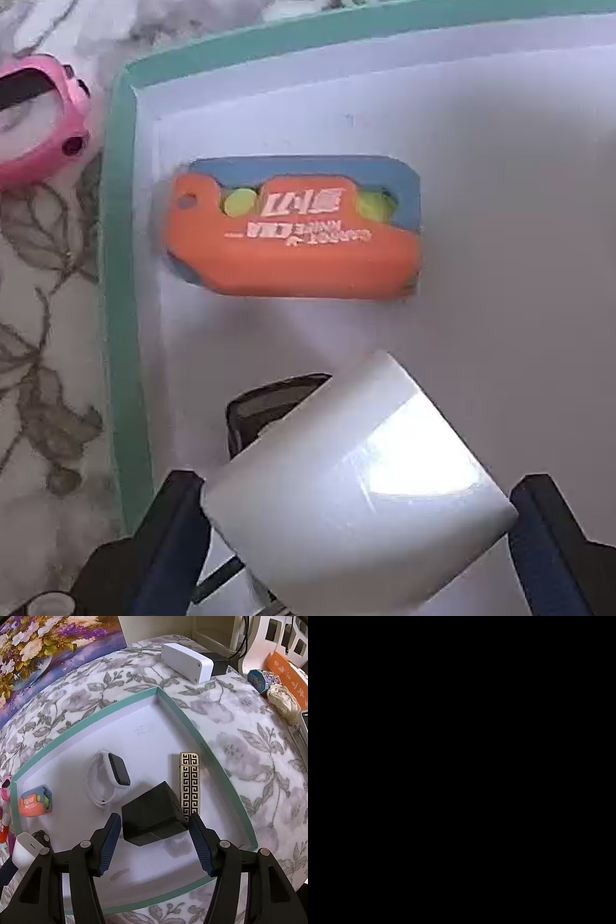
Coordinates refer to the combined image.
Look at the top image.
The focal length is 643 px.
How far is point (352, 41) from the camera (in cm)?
19.2
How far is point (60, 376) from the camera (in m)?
0.18
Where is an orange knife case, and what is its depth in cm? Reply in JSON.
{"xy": [295, 227], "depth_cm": 16.6}
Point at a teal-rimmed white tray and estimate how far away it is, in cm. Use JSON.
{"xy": [117, 309], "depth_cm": 16.3}
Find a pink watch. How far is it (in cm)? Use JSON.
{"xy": [18, 116], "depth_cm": 21.6}
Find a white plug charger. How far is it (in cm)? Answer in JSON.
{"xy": [371, 499], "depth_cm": 9.8}
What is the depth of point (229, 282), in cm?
17.0
